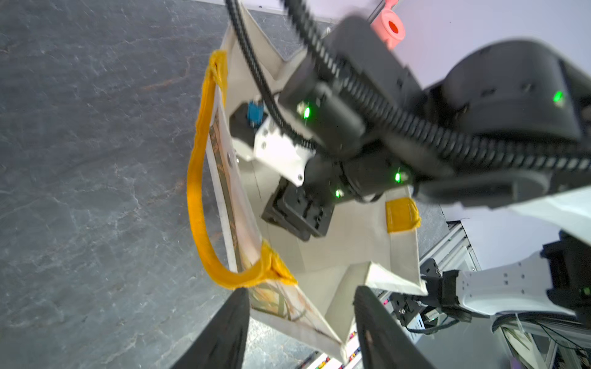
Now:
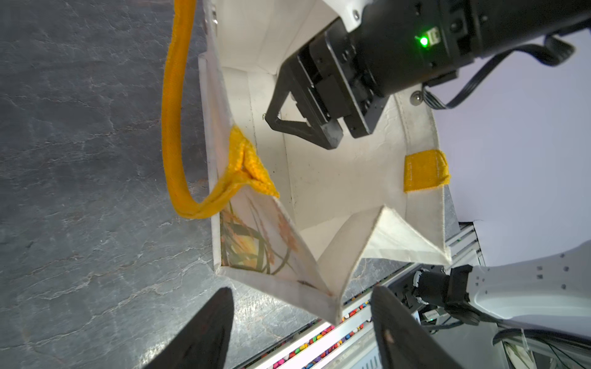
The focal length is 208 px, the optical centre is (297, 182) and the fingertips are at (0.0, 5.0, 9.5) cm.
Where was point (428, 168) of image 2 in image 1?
[403, 213]
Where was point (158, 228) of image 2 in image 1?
[186, 283]
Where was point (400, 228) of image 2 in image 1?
[385, 275]
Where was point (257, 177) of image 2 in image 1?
[282, 274]
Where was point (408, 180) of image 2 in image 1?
[389, 223]
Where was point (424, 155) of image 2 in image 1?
[399, 202]
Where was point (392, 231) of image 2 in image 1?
[380, 278]
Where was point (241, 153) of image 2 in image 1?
[269, 260]
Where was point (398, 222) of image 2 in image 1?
[383, 271]
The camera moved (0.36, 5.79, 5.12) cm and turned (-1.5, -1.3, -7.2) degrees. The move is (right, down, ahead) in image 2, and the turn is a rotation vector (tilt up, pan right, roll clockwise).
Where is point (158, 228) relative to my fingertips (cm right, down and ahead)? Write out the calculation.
Same point in image 1: (186, 283)
Lens distortion: small, but non-square pixels can throw off triangulation
Depth by eye ≈ 27.3 cm
Right of the camera ≈ -18.3 cm
Down from the camera ≈ 5.7 cm
From the fingertips = (right, down, depth) - fingertips = (-18.3, 5.7, 27.3) - (0.0, 5.0, 9.5) = (-18.3, 0.7, 17.8) cm
Would closing now pinch that exact spot? no
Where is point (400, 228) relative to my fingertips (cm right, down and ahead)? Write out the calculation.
Same point in image 1: (385, 275)
Lens distortion: small, but non-square pixels can throw off triangulation
Depth by eye ≈ 14.5 cm
Right of the camera = (x - centre x) × depth / focal length = (400 - 297) × 14.5 / 208 = 7.2 cm
Down from the camera = (y - centre y) × depth / focal length = (228 - 182) × 14.5 / 208 = 3.2 cm
From the fingertips = (right, down, depth) - fingertips = (7.2, 3.2, 14.5) - (0.0, 5.0, 9.5) = (7.2, -1.8, 5.0) cm
Would closing now pinch that exact spot? no
